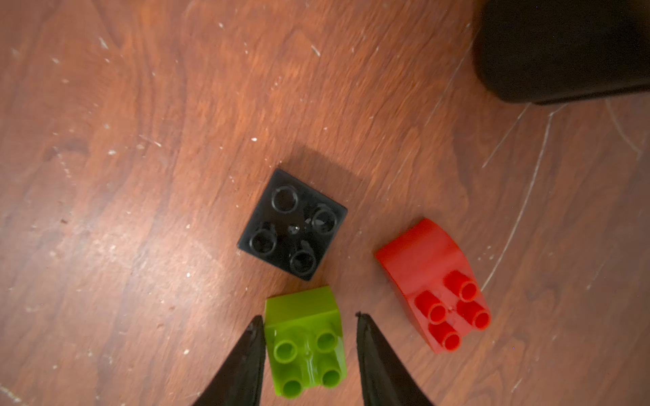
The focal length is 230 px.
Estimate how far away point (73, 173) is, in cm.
8.9
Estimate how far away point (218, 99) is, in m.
0.093
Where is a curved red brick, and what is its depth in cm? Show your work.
Pixel: (432, 282)
Endpoints: (404, 304), (470, 267)
Size in pixels = sqrt((470 - 404)^2 + (304 - 267)^2) = 76 px
True size ≈ 3.4 cm
Depth = focal length * true size / size in pixels = 230 * 3.4 / 76 = 10.3 cm
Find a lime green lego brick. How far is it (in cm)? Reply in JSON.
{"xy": [303, 337], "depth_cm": 9.0}
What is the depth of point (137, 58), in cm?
8.6
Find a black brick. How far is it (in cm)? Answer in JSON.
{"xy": [292, 224], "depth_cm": 8.6}
